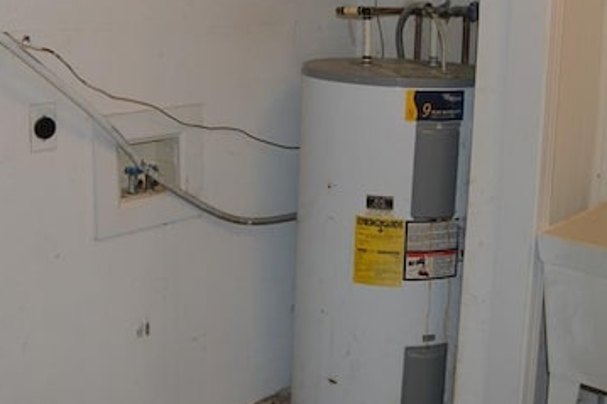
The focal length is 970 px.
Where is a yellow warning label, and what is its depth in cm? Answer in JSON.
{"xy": [379, 251], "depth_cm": 247.7}
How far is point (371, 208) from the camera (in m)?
2.469
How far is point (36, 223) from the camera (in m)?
2.383
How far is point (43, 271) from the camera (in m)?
2.408
